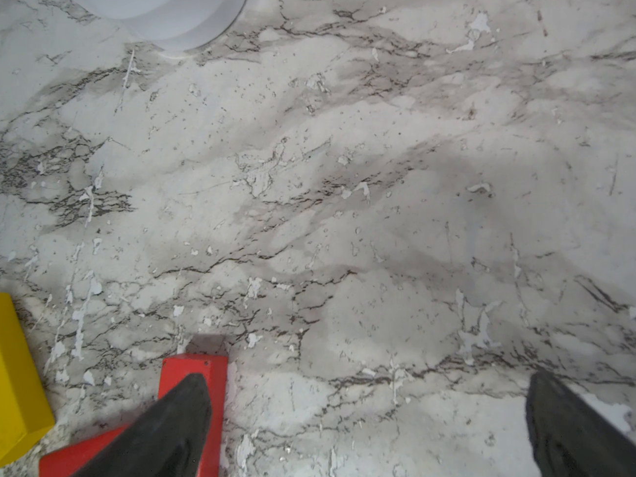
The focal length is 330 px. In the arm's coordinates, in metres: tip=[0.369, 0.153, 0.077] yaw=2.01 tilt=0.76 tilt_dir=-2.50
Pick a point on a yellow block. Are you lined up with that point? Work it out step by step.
Yellow block: at (11, 412)
Going straight down, the gripper lands at: (387, 360)
Offset right in the picture ≈ -0.207 m
Offset up in the picture ≈ -0.030 m
Picture right, in the arm's axes = (cos(yaw), sin(yaw)) = (cos(2.01), sin(2.01)) = (-0.425, 0.905)
Picture up, in the arm's axes = (-sin(yaw), cos(yaw)) = (-0.905, -0.425)
Move = offset right * picture right + offset up * picture up = -0.207 * (-0.425, 0.905) + (-0.030) * (-0.905, -0.425) = (0.115, -0.175) m
Target = tip + move = (0.369, 0.153) + (0.115, -0.175) = (0.484, -0.022) m
Distance to move = sqrt(0.115^2 + (-0.175)^2) = 0.209 m
Lined up (within 0.02 m)? 0.209 >= 0.02, so no
